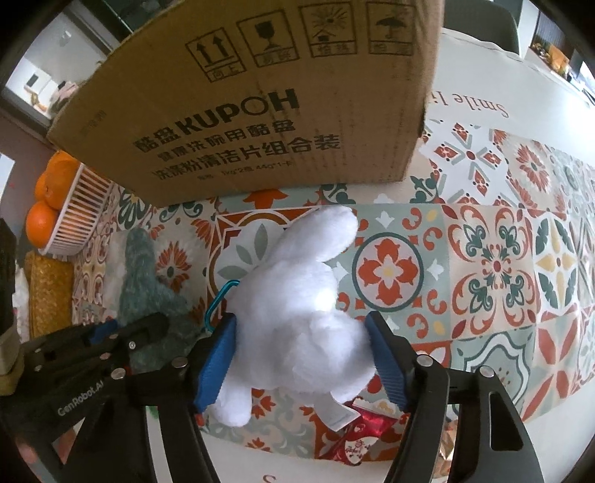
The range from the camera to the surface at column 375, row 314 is 107 millimetres.
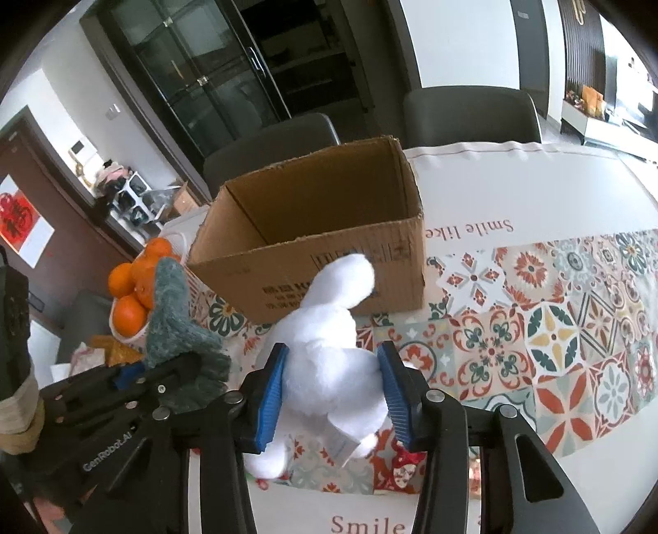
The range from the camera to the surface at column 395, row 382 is 85 millimetres.
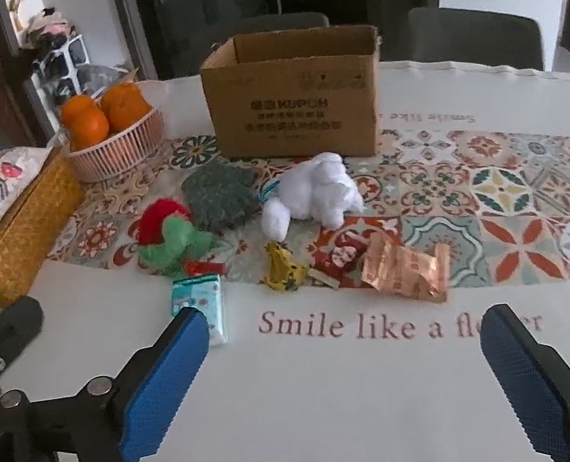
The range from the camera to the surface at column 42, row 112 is 1733 millimetres.
